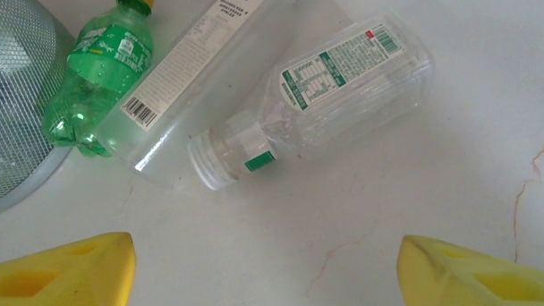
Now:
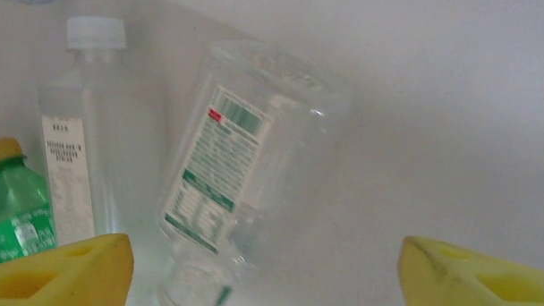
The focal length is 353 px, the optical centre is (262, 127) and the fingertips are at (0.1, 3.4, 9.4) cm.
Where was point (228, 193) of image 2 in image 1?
[346, 75]
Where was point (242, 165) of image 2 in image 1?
[369, 64]
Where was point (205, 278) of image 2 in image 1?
[266, 132]
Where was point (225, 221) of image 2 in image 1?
[330, 90]
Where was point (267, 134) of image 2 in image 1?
[397, 55]
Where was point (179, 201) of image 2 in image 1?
[304, 67]
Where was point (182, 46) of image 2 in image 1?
[324, 25]
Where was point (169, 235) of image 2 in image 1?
[269, 88]
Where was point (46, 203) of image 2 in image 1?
[146, 45]
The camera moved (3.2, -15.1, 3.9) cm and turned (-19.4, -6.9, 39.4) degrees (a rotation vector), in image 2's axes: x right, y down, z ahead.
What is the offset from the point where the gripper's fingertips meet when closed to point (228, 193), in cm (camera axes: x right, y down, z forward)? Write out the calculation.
In image 1: (346, 75)
Lens distortion: small
Without the rotation = (346, 75) rotated by (19.4, 6.9, -39.4) degrees = (298, -121)
Parallax in y = -121 - 193 = -314 px
Pixels from centre = -121 - 127 = -248 px
Depth = (focal length * move down - pixels from centre * move ahead) / parallax = (353 * (-15.1) - (-248) * 3.9) / (-314) = (-5330.3 - (-967.2)) / (-314) = -4363.1 / (-314) = 13.9 cm
Right of the camera = (x - centre x) * depth / focal length = (228 - 262) * 13.9 / 353 = -1.3 cm
Down from the camera = (y - centre y) * depth / focal length = (193 - 127) * 13.9 / 353 = 2.6 cm
From the fingertips = (right, down, depth) - fingertips = (-1.3, 2.6, 13.9) - (0.1, 3.4, 9.4) = (-1.4, -0.8, 4.5) cm
Between the fingers? no
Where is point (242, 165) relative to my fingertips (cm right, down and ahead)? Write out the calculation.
In image 1: (369, 64)
Lens distortion: small
Without the rotation = (369, 64) rotated by (19.4, 6.9, -39.4) degrees = (312, -154)
Parallax in y = -154 - 165 = -319 px
Pixels from centre = -154 - 127 = -281 px
Depth = (focal length * move down - pixels from centre * move ahead) / parallax = (353 * (-15.1) - (-281) * 3.9) / (-319) = (-5330.3 - (-1095.9)) / (-319) = -4234.4 / (-319) = 13.3 cm
Right of the camera = (x - centre x) * depth / focal length = (242 - 262) * 13.3 / 353 = -0.8 cm
Down from the camera = (y - centre y) * depth / focal length = (165 - 127) * 13.3 / 353 = 1.4 cm
From the fingertips = (right, down, depth) - fingertips = (-0.8, 1.4, 13.3) - (0.1, 3.4, 9.4) = (-0.9, -2.0, 3.9) cm
Between the fingers? no
